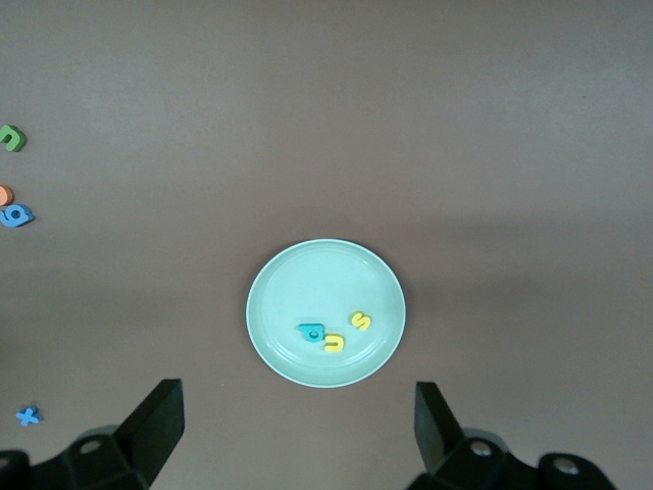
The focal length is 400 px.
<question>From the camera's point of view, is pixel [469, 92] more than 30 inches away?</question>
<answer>No</answer>
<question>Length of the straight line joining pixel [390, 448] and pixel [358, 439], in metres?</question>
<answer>Approx. 0.048 metres</answer>
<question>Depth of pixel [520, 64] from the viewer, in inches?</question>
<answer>Approx. 17.7 inches</answer>
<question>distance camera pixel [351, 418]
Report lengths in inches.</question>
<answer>Approx. 21.8 inches</answer>
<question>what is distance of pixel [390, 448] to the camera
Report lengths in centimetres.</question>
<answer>Approx. 56.4 centimetres</answer>
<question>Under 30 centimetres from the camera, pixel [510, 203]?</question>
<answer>No</answer>
